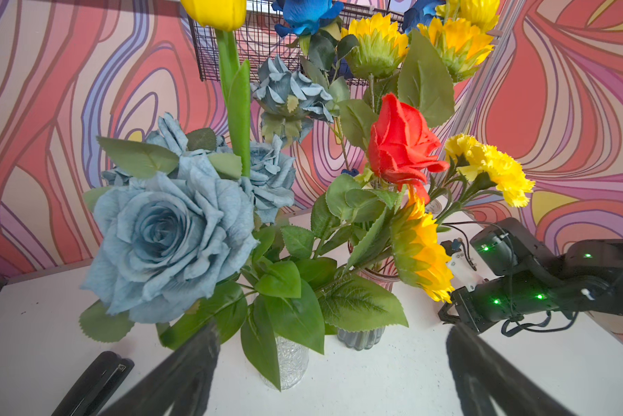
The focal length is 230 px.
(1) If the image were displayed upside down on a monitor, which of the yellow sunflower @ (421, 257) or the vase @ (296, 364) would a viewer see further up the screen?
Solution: the vase
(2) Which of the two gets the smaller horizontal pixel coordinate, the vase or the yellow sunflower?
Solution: the vase
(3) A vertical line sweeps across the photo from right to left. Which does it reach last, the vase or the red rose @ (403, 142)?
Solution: the vase
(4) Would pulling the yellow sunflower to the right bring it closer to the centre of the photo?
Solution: no
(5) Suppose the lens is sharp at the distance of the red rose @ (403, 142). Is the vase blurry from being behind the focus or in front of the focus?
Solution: behind the focus
